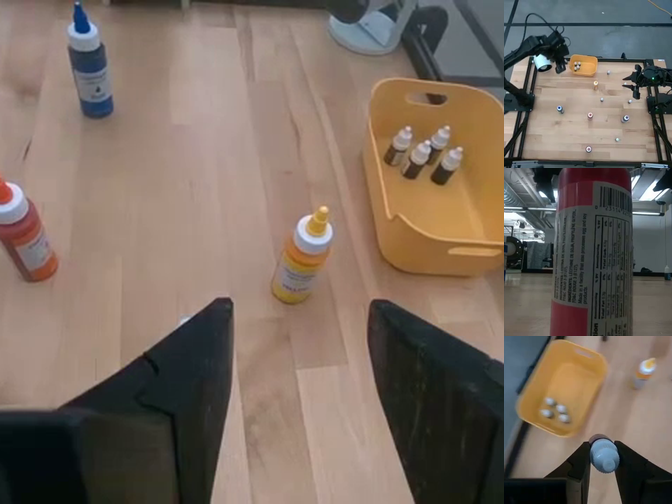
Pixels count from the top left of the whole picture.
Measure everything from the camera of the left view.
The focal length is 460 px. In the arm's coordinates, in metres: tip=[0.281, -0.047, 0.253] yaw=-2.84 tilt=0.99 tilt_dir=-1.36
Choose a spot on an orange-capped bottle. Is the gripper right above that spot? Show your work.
Orange-capped bottle: pixel (27, 241)
Going straight down, the gripper lands at: (225, 487)
Offset right in the picture ~ -0.160 m
Offset up in the picture ~ 0.152 m
Picture right, in the arm's axes = (cos(yaw), sin(yaw)) = (cos(-2.84), sin(-2.84)) = (-0.955, -0.297)
Picture up, in the arm's axes = (-sin(yaw), cos(yaw)) = (0.297, -0.955)
Move = offset right * picture right + offset up * picture up = -0.160 * (-0.955, -0.297) + 0.152 * (0.297, -0.955) = (0.198, -0.098) m
New position = tip + move = (0.281, -0.047) + (0.198, -0.098) = (0.479, -0.145) m
Length of the move = sqrt(0.198**2 + (-0.098)**2) = 0.221 m
Lined up (within 0.02 m)? 0.221 >= 0.02, so no
